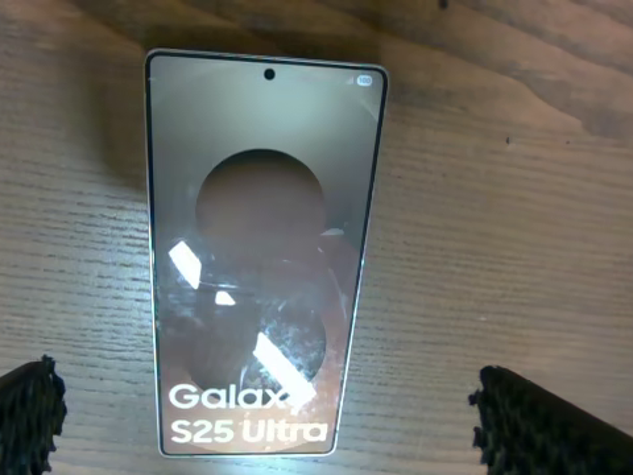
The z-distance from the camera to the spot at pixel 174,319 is 157 millimeters.
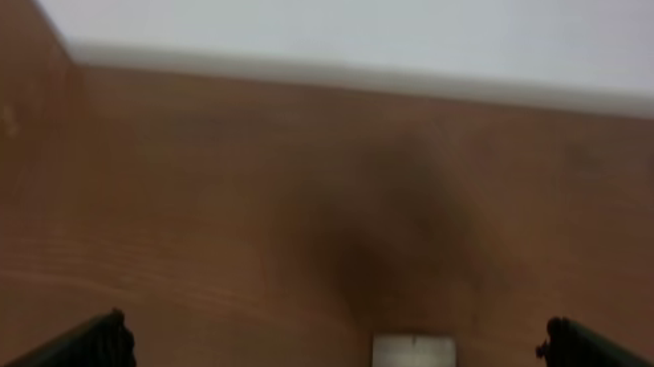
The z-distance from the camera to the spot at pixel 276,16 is 601 millimeters.
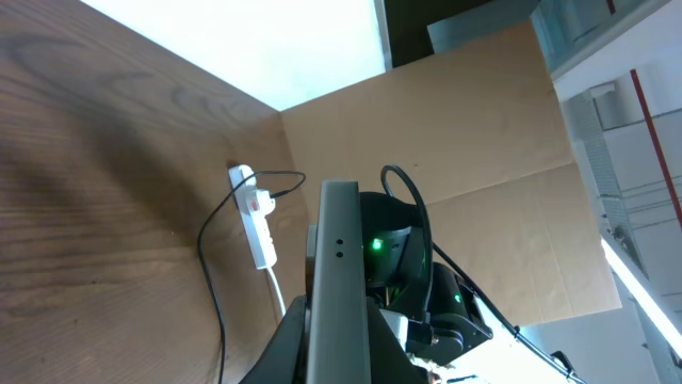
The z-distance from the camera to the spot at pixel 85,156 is 377 millimeters.
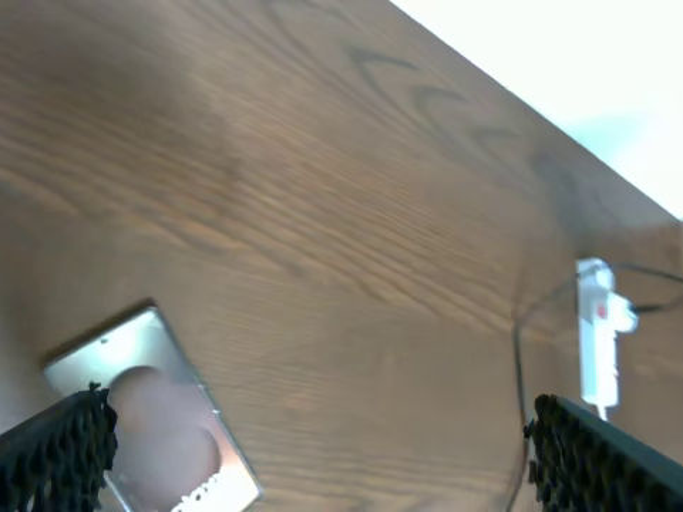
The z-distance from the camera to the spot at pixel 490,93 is 640 millimeters.
